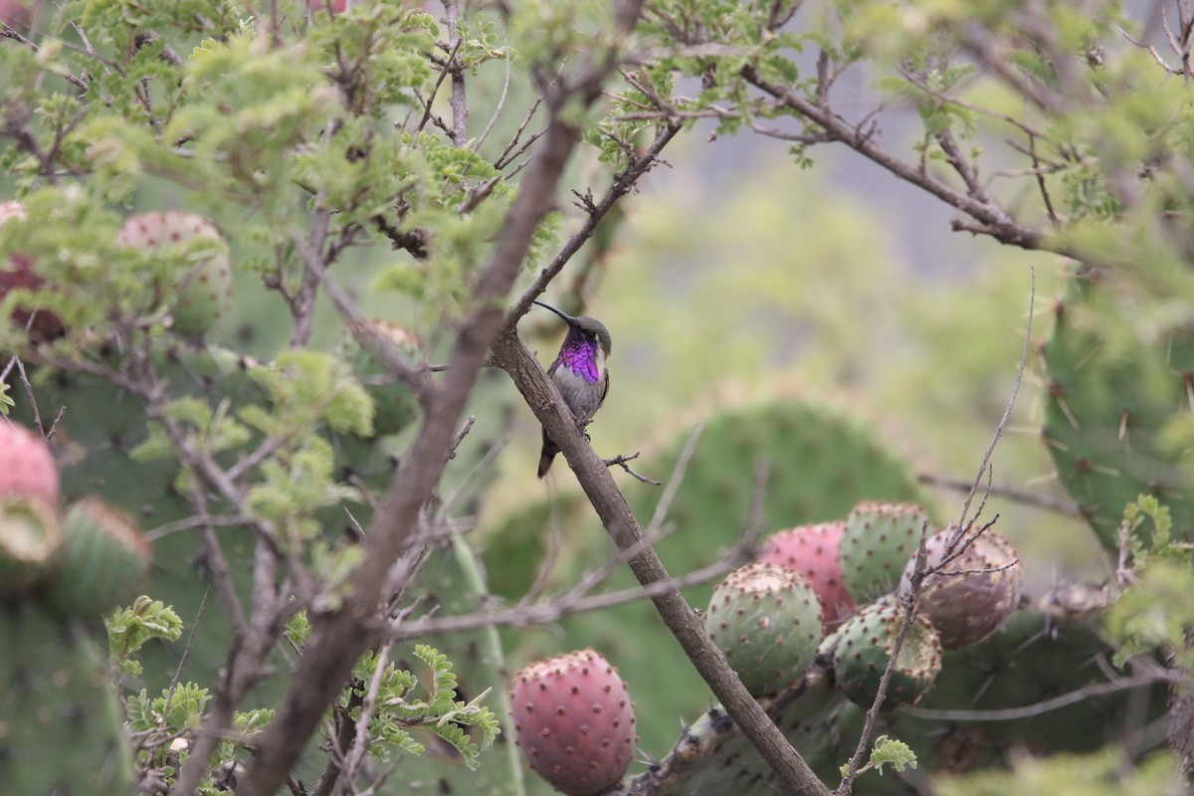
**Question:** What depth would a depth sensor at the camera report for the hummingbird at pixel column 578, row 374? Answer in m. A rough figure will do.
**Answer:** 1.05 metres.

**Question:** How much is the distance from the pink cactus fruit at pixel column 197, row 279 to the green cactus pad at pixel column 699, row 534? Answer in m. A rough figure will do.
**Answer:** 0.45 metres.

**Question:** does the camera sit more than 2 metres from the red cactus fruit at pixel column 814, row 566
**Answer:** No.

**Question:** What's the length of the vector from point column 215, row 287 to the hummingbird at pixel column 578, row 374? Answer in m. A rough figure will do.
**Answer:** 0.20 metres.

**Question:** Estimate how far from the lens the green cactus pad at pixel column 699, row 534 is. Answer in m. A rough figure will do.
**Answer:** 1.28 metres.

**Question:** I'd like the distance from the camera to the pink cactus fruit at pixel column 197, row 279. Answer in m. A rough figure will do.
**Answer:** 0.95 metres.

**Question:** What depth would a depth sensor at the camera report for point column 1021, row 655? Answer in m. A rough figure will do.
**Answer:** 0.97 metres.

